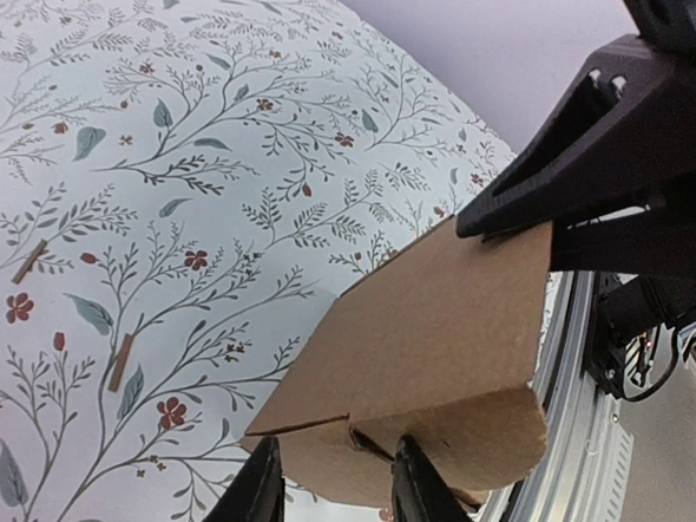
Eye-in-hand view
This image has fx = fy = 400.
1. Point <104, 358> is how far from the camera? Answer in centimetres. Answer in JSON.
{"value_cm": 16.9}
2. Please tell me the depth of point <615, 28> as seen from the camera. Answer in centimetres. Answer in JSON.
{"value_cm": 39.2}
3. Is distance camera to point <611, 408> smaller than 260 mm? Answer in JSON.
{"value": false}
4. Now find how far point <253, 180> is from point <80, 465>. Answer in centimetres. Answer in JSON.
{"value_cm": 20.7}
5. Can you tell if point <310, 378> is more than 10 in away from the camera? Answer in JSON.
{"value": false}
